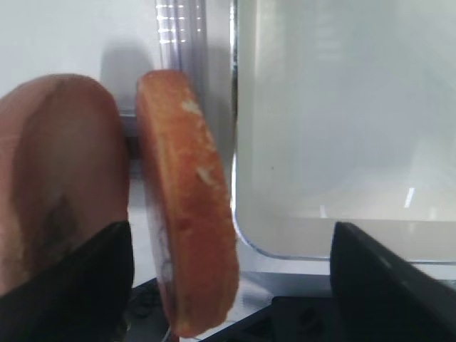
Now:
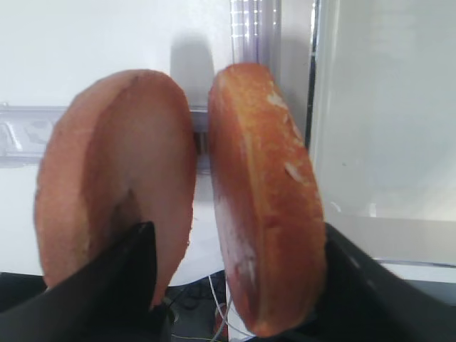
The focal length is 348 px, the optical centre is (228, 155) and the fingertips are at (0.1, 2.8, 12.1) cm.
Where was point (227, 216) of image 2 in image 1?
[154, 221]
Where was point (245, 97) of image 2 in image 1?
[160, 104]
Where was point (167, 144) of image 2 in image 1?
[98, 150]
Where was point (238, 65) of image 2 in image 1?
[157, 71]
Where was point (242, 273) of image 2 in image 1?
[165, 276]
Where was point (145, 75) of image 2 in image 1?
[71, 81]
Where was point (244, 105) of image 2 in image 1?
[159, 111]
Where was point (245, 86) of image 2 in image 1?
[161, 93]
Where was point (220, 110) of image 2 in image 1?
[140, 115]
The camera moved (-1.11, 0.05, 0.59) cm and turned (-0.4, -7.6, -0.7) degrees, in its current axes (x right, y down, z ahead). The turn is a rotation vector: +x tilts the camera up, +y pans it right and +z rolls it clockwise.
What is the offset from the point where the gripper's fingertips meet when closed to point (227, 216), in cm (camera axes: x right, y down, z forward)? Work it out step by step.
Same point in image 1: (154, 221)
Lens distortion: small
Corrected for the turn = (154, 221) rotated by (0.4, 7.6, 0.7) degrees = (200, 217)
Shift in x = 200 - 227 = -27 px
Pixels from centre = 200 - 228 = -28 px
Depth = (focal length * move right - pixels from centre * move ahead) / shift = (348 * (-1.11) - (-28) * 0.59) / (-27) = (-386.28 - (-16.52)) / (-27) = -369.76 / (-27) = 13.7 cm
Right of the camera = (x - centre x) * depth / focal length = (227 - 228) * 13.7 / 348 = 0.0 cm
Down from the camera = (y - centre y) * depth / focal length = (216 - 155) * 13.7 / 348 = 2.4 cm
From the fingertips = (right, down, depth) - fingertips = (0.0, 2.4, 13.7) - (0.1, 2.8, 12.1) = (-0.1, -0.4, 1.6) cm
Is that point where the fingertips would close? no
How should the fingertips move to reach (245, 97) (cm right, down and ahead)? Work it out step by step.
Same point in image 1: (160, 104)
Lens distortion: small
Corrected for the turn = (160, 104) rotated by (0.4, 7.6, 0.7) degrees = (208, 102)
Shift in x = 208 - 245 = -37 px
Pixels from centre = 208 - 228 = -20 px
Depth = (focal length * move right - pixels from centre * move ahead) / shift = (348 * (-1.11) - (-20) * 0.59) / (-37) = (-386.28 - (-11.8)) / (-37) = -374.48 / (-37) = 10.1 cm
Right of the camera = (x - centre x) * depth / focal length = (245 - 228) * 10.1 / 348 = 0.5 cm
Down from the camera = (y - centre y) * depth / focal length = (97 - 155) * 10.1 / 348 = -1.7 cm
From the fingertips = (right, down, depth) - fingertips = (0.5, -1.7, 10.1) - (0.1, 2.8, 12.1) = (0.4, -4.5, -2.0) cm
Is that point where the fingertips would close? no
